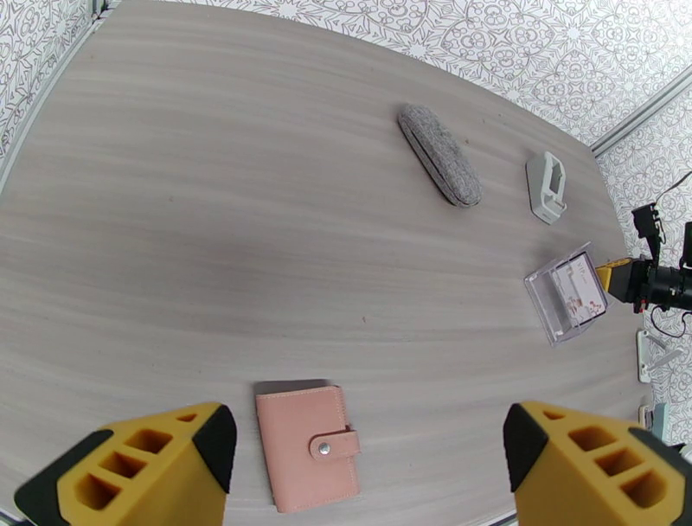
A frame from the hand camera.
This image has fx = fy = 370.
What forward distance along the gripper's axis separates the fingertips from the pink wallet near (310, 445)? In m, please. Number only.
0.103
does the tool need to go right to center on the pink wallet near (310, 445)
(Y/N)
N
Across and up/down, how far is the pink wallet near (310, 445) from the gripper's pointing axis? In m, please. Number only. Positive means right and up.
[-0.040, -0.171]
